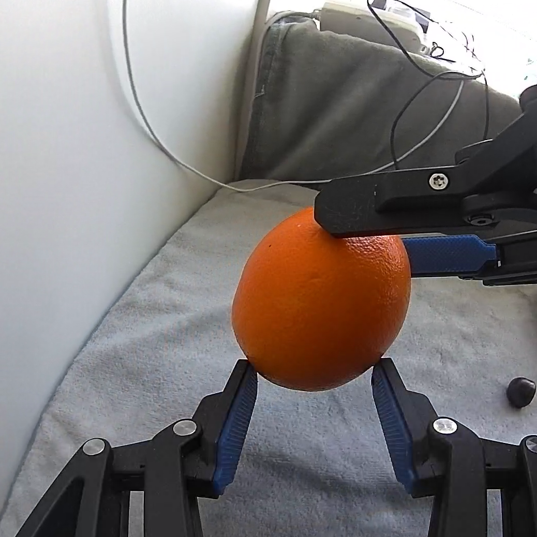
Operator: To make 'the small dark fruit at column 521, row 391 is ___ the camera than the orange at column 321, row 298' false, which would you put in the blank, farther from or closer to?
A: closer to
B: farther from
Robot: A
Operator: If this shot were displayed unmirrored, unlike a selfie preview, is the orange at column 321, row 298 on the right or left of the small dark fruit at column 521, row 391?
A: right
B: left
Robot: B
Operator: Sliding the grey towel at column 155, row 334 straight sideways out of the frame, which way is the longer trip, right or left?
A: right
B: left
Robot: A
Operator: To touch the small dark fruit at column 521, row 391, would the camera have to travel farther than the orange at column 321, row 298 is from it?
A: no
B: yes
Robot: B
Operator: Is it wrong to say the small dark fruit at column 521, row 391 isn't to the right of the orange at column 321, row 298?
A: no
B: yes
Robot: B
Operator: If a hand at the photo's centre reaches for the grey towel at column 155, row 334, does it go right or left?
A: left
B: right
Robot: A
